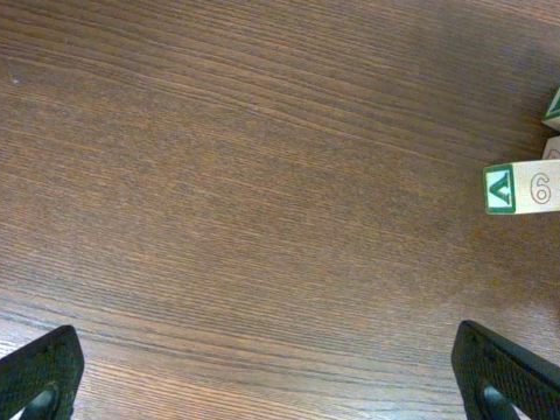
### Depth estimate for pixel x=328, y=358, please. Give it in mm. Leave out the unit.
245

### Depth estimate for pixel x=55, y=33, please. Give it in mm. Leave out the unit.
239

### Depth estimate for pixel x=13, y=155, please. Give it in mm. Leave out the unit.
236

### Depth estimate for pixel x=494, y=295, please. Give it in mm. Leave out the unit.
251

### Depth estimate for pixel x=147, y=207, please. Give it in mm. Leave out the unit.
240

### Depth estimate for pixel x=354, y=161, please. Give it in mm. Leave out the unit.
247

